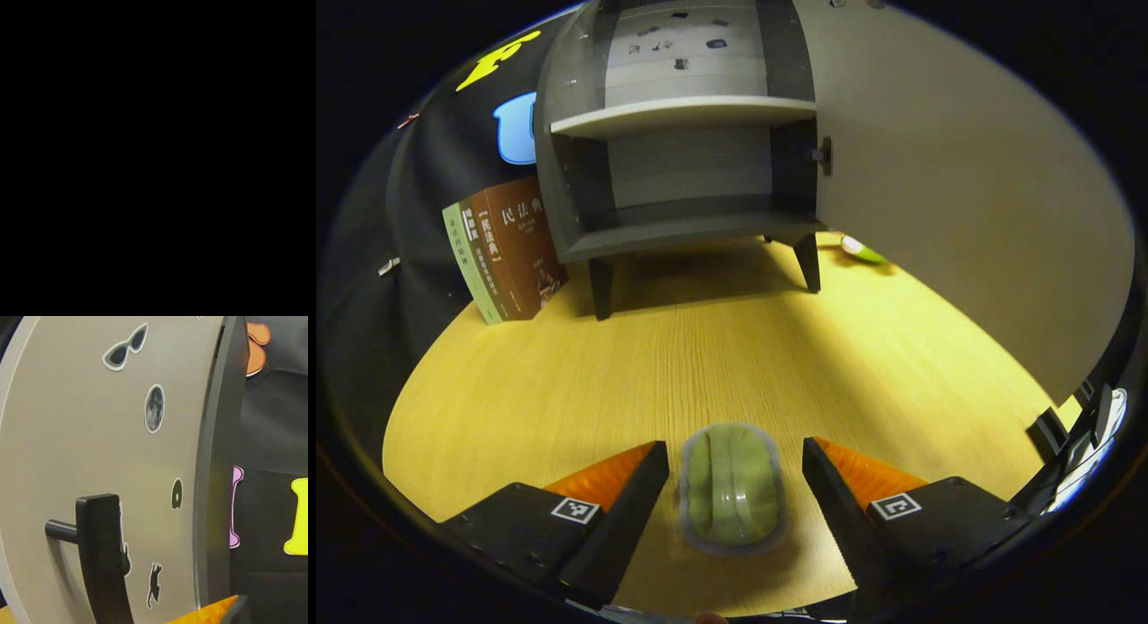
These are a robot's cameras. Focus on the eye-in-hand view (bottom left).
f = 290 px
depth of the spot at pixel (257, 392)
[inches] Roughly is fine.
16
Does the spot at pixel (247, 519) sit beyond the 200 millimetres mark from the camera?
yep
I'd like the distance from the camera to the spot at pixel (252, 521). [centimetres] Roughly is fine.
40
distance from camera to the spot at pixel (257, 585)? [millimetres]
398
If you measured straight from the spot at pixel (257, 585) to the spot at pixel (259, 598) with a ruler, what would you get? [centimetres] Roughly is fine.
3
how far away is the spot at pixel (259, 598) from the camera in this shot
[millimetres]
398
